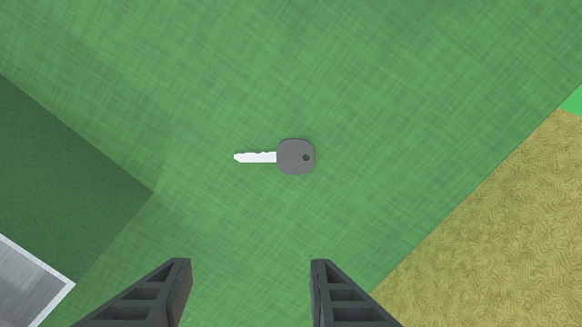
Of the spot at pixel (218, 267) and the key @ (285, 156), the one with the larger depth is the spot at pixel (218, 267).
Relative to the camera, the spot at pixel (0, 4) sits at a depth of 17.9 centimetres.
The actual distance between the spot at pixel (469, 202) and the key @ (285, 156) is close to 54.6 centimetres.
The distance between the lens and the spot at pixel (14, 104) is 18.3 centimetres.
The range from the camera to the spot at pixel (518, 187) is 56.5 centimetres.
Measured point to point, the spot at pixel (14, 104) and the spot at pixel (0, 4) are 4.8 centimetres apart.
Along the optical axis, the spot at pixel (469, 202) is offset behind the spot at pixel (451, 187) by 43.5 centimetres.
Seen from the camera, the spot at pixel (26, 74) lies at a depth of 19.1 centimetres.
